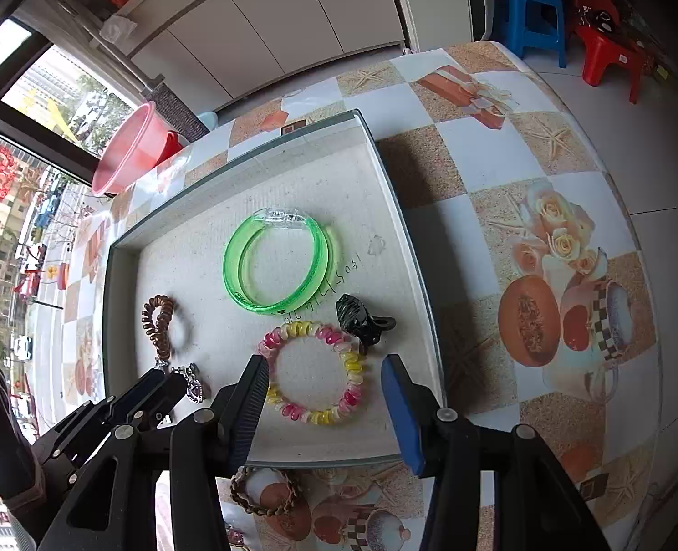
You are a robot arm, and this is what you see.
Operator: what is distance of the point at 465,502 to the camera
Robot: Around 3.9 centimeters.
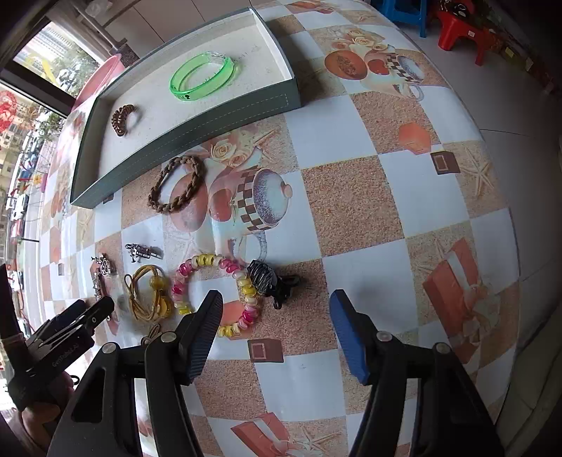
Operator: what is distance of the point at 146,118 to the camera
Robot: Around 20.0 centimeters.
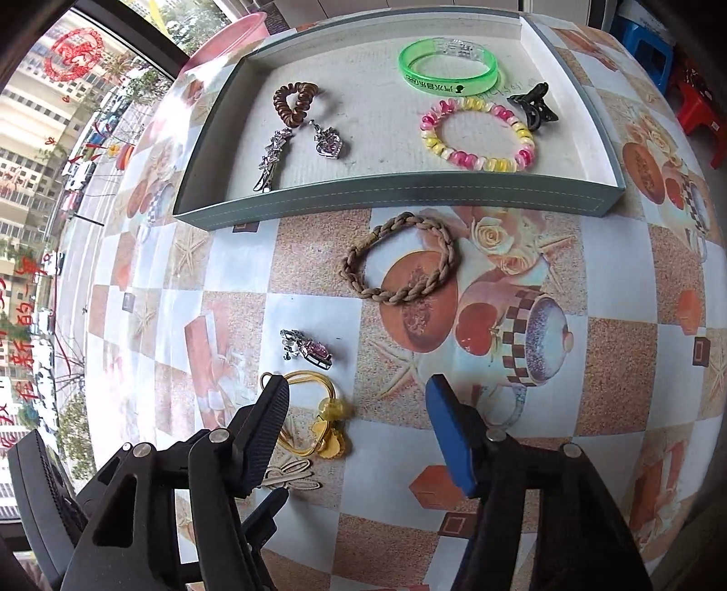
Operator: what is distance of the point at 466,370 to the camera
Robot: Around 13.2 centimeters.
